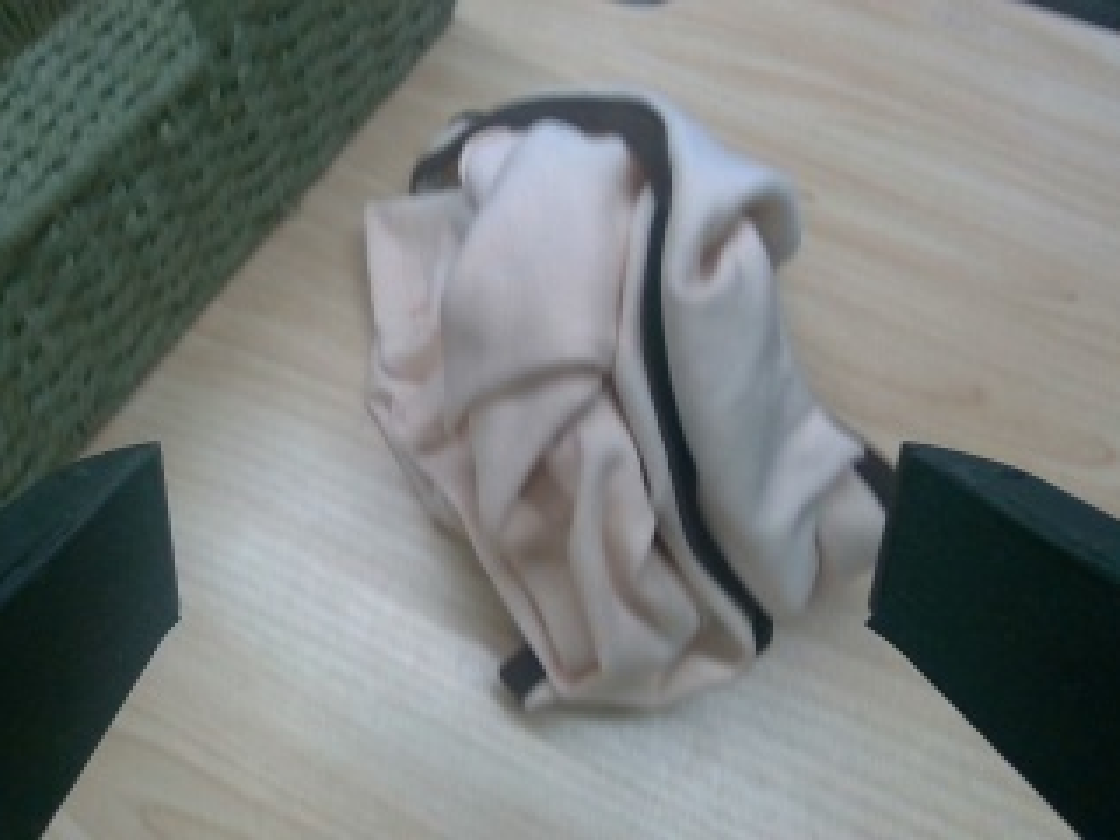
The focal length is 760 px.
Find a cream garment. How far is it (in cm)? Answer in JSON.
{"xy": [614, 439], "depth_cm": 15.4}
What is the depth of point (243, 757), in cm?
18.7
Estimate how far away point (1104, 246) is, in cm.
28.9
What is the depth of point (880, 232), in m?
0.284
